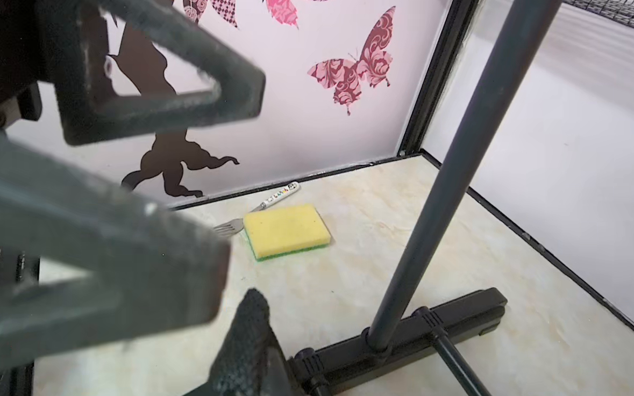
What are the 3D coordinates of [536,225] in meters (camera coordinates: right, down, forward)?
(0.359, 0.039, 0.684)

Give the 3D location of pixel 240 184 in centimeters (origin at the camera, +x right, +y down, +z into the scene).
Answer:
(-15.2, -2.7, 68.1)

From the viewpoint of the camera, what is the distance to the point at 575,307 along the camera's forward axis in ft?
1.902

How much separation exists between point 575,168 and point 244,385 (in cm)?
67.7

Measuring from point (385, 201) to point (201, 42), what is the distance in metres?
0.576

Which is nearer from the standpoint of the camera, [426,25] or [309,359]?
[309,359]

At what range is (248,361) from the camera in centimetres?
8.6

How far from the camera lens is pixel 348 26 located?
1.929 ft

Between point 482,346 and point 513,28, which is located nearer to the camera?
point 513,28

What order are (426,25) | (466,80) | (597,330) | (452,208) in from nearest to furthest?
(452,208) < (597,330) < (426,25) < (466,80)

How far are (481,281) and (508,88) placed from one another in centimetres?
39.0

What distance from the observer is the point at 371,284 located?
53.0 centimetres

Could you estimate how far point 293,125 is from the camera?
658 millimetres

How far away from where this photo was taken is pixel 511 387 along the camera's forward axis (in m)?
0.470

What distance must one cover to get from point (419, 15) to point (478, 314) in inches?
18.02

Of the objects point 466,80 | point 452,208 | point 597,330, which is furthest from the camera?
point 466,80

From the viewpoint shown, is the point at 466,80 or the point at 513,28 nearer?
the point at 513,28

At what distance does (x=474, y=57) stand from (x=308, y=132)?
1.064 ft

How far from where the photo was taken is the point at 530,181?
67.7cm

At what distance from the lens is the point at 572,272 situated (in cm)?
64.6

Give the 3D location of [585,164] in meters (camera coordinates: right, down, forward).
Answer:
(0.390, -0.050, 0.612)

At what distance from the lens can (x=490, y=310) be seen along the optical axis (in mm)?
504

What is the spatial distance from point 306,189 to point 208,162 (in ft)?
0.584
